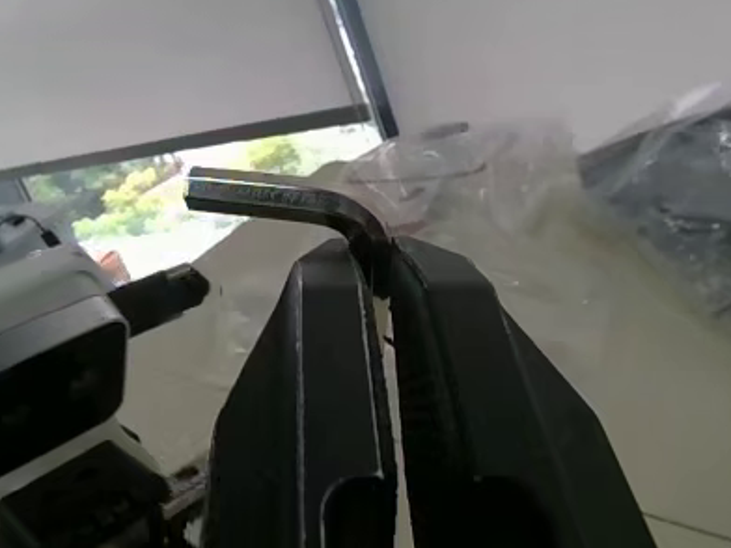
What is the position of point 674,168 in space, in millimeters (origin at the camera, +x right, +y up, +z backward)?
(205, 72, -521)

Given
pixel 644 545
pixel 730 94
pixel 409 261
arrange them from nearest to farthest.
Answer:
pixel 644 545 → pixel 409 261 → pixel 730 94

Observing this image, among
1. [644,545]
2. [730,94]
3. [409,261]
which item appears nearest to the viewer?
[644,545]

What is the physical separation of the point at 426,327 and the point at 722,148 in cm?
50.3

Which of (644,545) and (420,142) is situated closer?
(644,545)

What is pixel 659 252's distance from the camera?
49.4cm

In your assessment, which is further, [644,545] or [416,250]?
[416,250]

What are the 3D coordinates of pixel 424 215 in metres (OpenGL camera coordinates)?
(0.049, 0.051, -0.640)

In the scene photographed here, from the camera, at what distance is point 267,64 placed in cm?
114.1

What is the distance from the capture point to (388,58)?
106.1cm

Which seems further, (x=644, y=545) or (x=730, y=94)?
(x=730, y=94)

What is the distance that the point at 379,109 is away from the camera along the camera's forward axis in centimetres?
110.9

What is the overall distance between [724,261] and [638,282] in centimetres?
5.2

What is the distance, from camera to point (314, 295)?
8.0 cm

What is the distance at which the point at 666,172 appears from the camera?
20.59 inches

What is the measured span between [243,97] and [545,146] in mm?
693

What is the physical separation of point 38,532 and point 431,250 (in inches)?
5.21

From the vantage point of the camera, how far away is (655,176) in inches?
20.73

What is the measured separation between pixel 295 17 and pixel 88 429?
0.976 metres

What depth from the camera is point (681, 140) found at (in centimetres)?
53.6

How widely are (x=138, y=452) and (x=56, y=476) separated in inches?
0.91

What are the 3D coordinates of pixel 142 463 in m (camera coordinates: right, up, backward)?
(-0.059, -0.050, -0.195)

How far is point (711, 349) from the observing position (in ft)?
1.397
